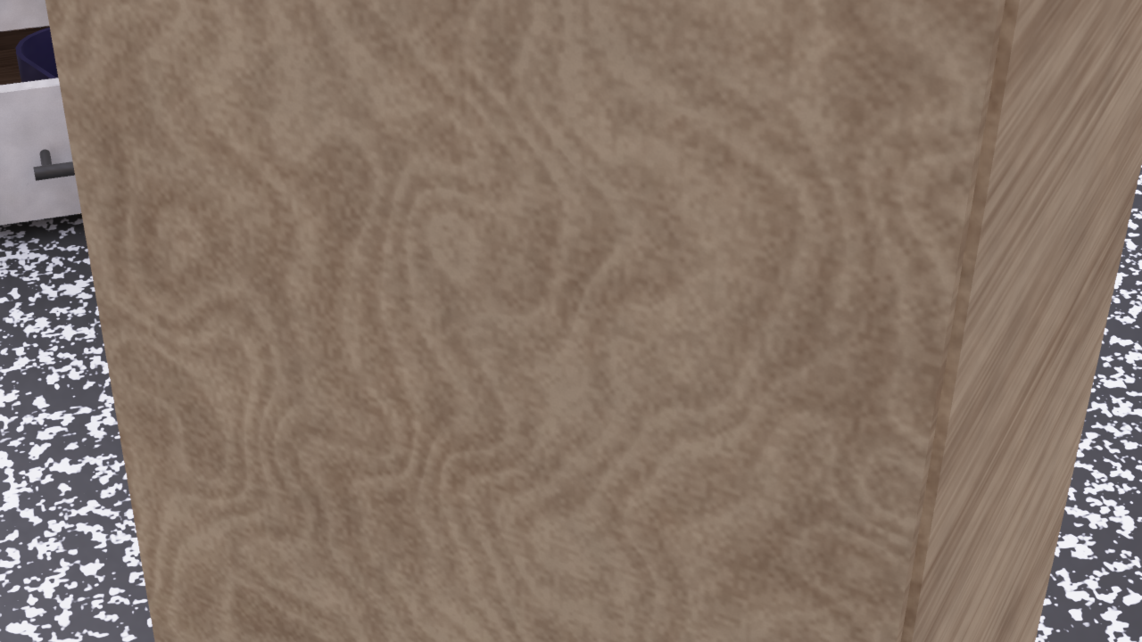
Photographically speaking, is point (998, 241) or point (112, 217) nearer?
point (998, 241)

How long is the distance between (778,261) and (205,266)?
0.221m

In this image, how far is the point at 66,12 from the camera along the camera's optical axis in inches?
23.34

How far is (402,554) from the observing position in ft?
2.146

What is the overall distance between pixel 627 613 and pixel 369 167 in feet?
0.582

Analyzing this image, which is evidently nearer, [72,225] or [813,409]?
[813,409]

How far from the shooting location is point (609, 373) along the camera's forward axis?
0.559 m

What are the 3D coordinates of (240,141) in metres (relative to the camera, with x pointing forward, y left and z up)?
(0.585, 0.108, 0.059)

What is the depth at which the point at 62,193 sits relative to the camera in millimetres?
1435

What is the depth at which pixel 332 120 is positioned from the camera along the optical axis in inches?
22.06

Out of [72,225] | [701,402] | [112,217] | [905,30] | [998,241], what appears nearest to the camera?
[905,30]

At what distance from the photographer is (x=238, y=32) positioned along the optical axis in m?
0.560

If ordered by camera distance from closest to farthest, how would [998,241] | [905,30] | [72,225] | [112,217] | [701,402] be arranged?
[905,30] → [998,241] → [701,402] → [112,217] → [72,225]

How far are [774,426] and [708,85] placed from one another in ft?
0.366

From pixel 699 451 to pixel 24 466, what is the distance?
0.778 meters

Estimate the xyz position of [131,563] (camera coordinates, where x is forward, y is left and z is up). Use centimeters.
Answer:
(113.8, 28.0, -15.4)

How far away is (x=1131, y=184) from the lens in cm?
74.0

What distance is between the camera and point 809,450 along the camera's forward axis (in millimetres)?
536

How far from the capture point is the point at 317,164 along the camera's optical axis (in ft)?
1.881

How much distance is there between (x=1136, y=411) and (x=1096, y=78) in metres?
0.751

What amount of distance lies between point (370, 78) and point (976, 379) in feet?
0.671

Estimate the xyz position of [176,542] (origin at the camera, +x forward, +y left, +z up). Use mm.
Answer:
(720, 159, -89)
